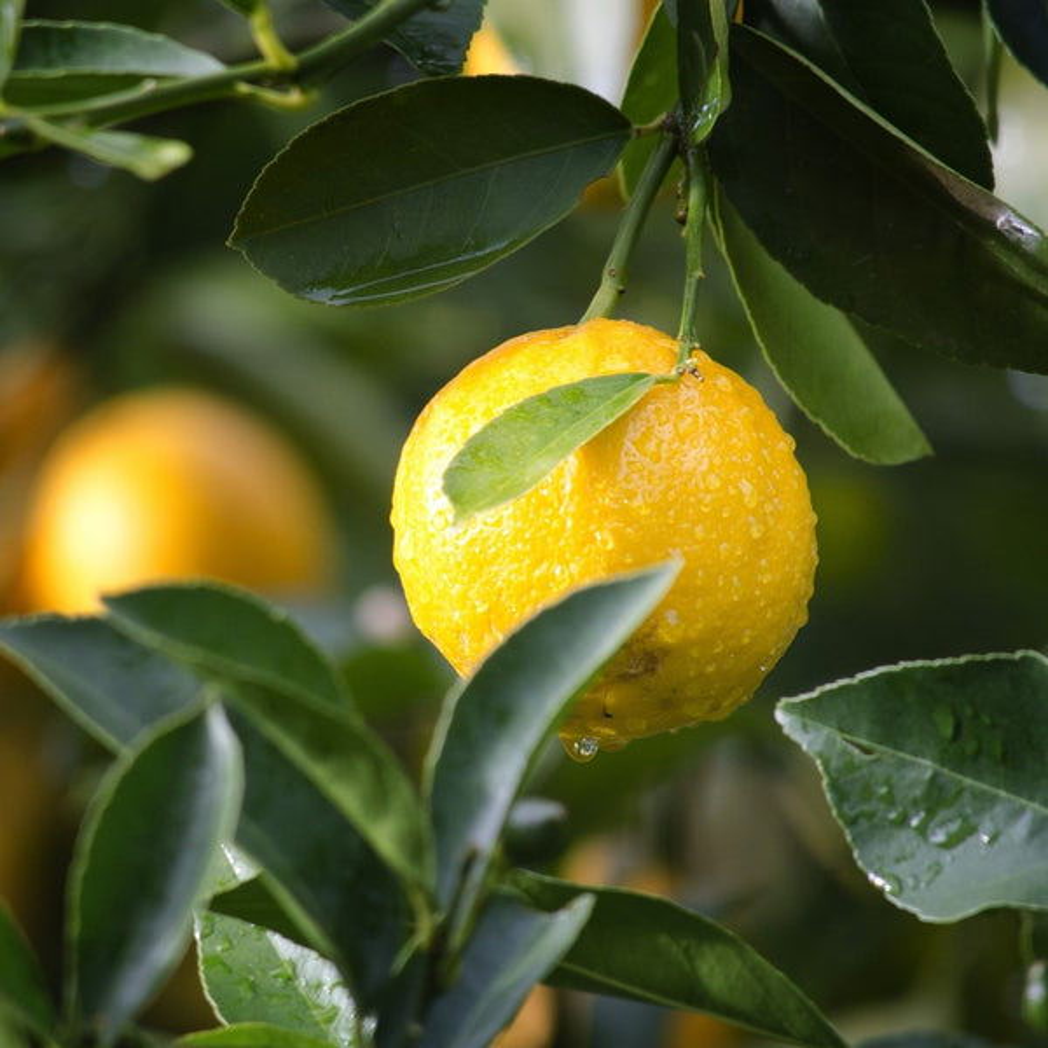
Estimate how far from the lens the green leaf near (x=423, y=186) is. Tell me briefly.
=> Roughly 446 mm from the viewpoint.
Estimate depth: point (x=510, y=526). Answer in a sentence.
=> It's 429 mm away.
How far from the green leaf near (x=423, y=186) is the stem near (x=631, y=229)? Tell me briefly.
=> Close to 35 mm.
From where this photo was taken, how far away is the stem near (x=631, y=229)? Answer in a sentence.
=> Its depth is about 444 mm.
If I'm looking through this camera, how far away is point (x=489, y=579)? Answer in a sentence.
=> Point (x=489, y=579) sits about 431 mm away.
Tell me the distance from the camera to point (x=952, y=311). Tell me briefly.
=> About 440 mm.
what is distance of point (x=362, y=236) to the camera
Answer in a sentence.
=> It's roughly 444 mm from the lens.
